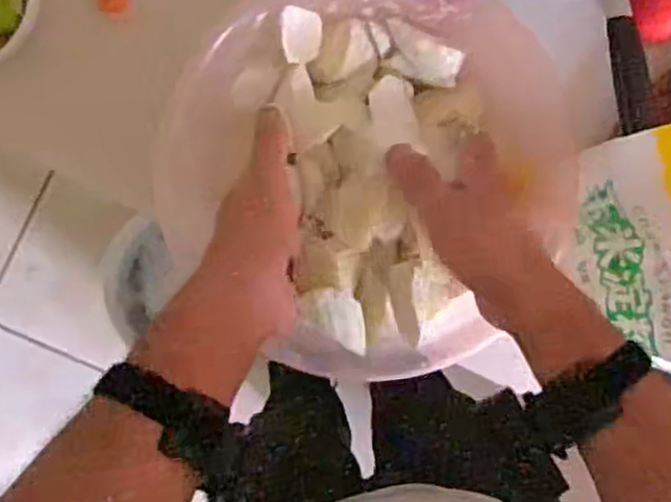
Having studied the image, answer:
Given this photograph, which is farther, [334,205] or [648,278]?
[334,205]

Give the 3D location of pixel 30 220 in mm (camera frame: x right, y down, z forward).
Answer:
(-529, -54, 1406)

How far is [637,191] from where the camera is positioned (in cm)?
48.0

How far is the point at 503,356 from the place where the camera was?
1.710ft

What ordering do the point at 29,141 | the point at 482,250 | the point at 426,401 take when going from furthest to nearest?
the point at 29,141 > the point at 426,401 > the point at 482,250

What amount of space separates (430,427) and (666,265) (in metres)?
0.200

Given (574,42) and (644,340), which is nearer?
(644,340)

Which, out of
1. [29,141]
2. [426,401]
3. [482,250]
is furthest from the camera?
[29,141]

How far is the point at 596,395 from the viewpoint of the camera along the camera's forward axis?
0.455 m

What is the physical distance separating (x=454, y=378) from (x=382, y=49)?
24.7cm

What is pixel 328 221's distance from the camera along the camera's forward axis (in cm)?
55.1

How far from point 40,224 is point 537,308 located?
3.757 feet

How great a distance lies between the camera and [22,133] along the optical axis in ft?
4.445

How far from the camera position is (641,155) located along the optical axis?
18.34 inches

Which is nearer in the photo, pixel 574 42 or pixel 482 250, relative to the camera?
pixel 482 250

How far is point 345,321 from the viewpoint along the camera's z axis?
0.524m

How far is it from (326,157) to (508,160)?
0.136 m

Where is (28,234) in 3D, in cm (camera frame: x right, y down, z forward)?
(-53.6, -2.8, 141.6)

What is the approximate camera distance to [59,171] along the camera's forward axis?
137.5 centimetres

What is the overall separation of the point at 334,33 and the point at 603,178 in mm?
218

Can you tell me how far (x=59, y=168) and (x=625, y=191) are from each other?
3.645 ft

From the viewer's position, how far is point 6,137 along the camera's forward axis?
135.1 cm

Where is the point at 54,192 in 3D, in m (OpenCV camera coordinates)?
(-0.484, -0.102, 1.393)
